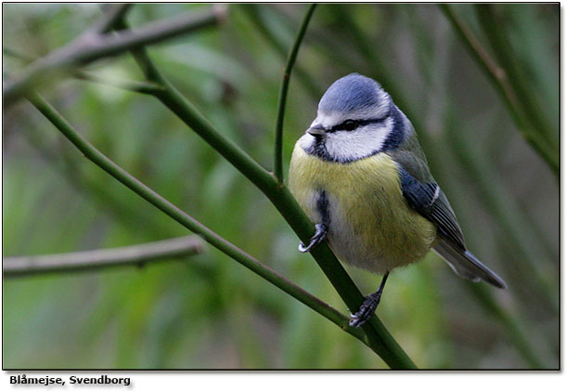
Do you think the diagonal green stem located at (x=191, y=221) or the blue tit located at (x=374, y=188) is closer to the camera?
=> The diagonal green stem.
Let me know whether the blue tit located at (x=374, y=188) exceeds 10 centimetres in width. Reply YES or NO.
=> NO.
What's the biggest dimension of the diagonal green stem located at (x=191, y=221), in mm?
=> ~115 millimetres.
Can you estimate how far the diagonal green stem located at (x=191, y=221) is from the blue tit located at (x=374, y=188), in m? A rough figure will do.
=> ~0.09 metres.
